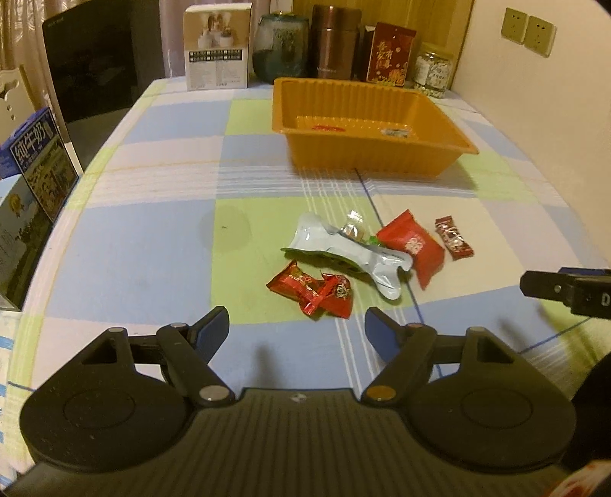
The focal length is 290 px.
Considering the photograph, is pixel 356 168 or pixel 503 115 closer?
pixel 356 168

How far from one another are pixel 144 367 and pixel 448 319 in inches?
10.12

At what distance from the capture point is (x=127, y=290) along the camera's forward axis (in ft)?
0.721

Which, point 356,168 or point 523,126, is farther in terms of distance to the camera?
point 523,126

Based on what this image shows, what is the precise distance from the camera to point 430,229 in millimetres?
300

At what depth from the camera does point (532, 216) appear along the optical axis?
0.341m

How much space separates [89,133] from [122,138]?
523 mm

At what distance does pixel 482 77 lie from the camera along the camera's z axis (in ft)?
1.853

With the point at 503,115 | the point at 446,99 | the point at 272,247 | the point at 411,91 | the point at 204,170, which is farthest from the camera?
the point at 446,99

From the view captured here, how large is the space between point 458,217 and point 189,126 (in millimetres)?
417

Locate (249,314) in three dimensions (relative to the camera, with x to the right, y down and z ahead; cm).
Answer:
(-3.8, 5.7, 22.0)

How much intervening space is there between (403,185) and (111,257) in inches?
13.81

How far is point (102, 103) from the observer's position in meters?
0.632

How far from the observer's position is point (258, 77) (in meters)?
0.561

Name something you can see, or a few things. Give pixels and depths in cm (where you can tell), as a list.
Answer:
- small clear-wrapped candy (353,225)
- orange tray (366,155): 33.4 cm
- dark brown candy (454,237): 27.6 cm

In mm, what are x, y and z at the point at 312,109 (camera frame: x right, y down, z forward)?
(24, -226, 452)

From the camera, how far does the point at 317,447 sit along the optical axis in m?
0.044

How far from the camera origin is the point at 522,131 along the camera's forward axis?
0.481 meters
